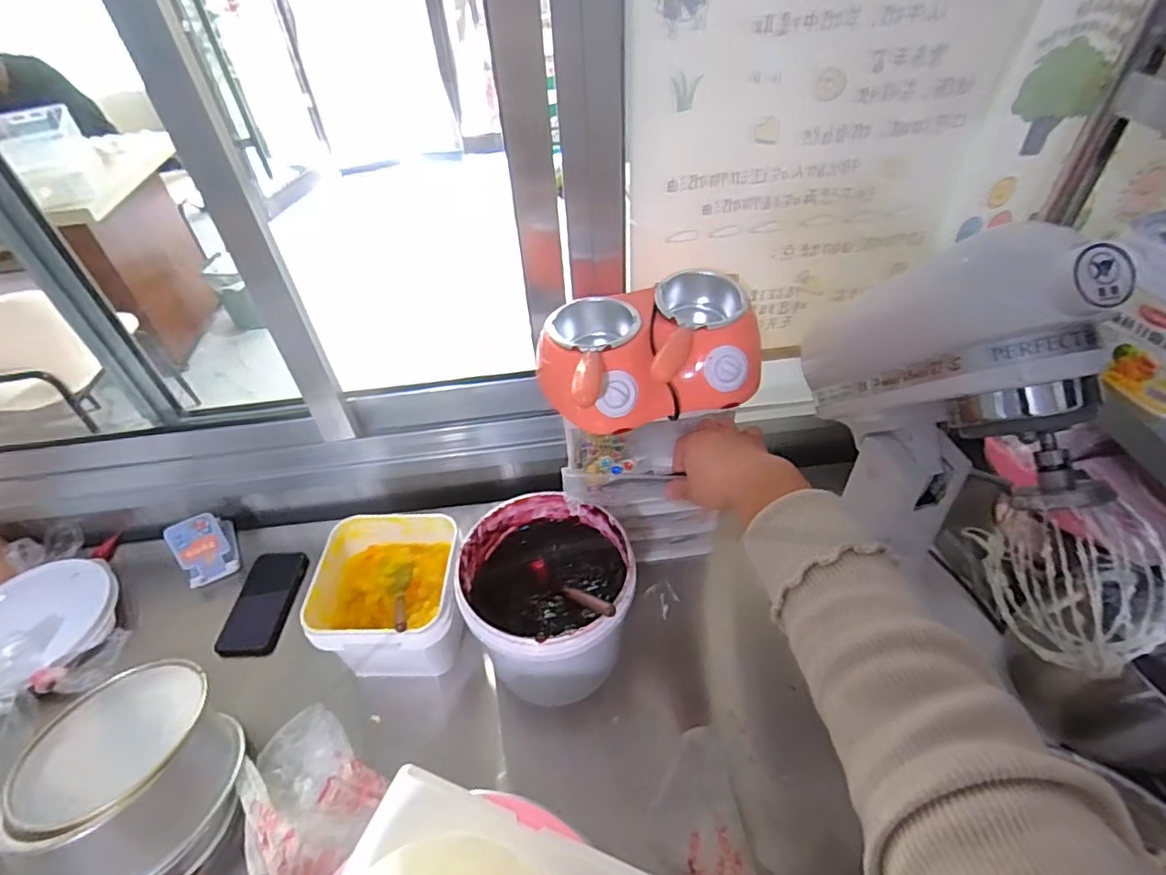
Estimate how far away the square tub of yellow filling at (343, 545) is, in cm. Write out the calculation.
Endpoints: (300, 619), (462, 620)
True size: about 20.9 cm
Apparent size = sqrt((462 - 300)^2 + (620 - 619)^2) = 162 px
Focal length: about 590 px
Depth = focal length * true size / apparent size = 590 * 20.9 / 162 = 76.1 cm
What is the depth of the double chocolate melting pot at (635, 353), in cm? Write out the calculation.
Endpoints: (536, 375), (758, 326)
True size: about 25.1 cm
Apparent size = sqrt((758 - 536)^2 + (375 - 326)^2) = 227 px
Depth = focal length * true size / apparent size = 590 * 25.1 / 227 = 65.2 cm
